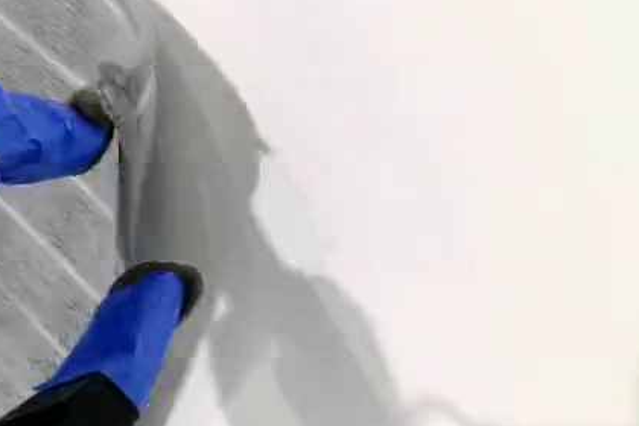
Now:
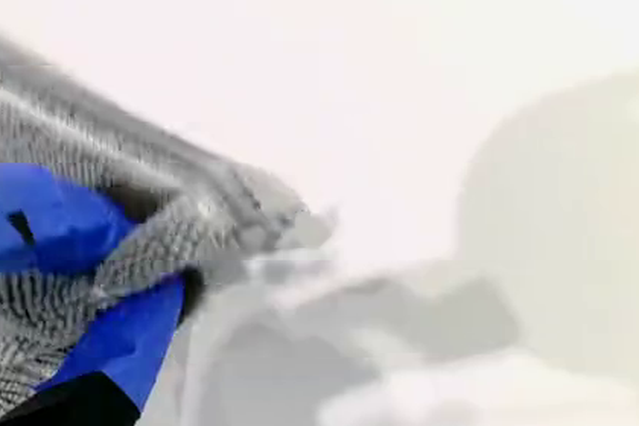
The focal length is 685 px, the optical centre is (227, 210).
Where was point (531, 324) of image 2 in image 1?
out of view
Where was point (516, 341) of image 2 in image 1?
out of view
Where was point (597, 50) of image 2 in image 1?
out of view
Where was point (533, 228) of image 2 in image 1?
out of view
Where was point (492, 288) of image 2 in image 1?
out of view
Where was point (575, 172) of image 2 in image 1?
out of view
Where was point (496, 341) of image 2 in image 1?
out of view
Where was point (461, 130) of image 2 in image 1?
out of view
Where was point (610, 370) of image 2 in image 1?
out of view
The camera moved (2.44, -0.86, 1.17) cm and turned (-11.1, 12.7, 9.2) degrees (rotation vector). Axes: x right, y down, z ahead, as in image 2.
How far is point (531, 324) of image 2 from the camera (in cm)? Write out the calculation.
In image 1: out of view, so can't triangulate
Depth ≈ 12.6 cm
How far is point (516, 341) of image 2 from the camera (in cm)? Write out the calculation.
In image 1: out of view, so can't triangulate
Depth ≈ 12.8 cm
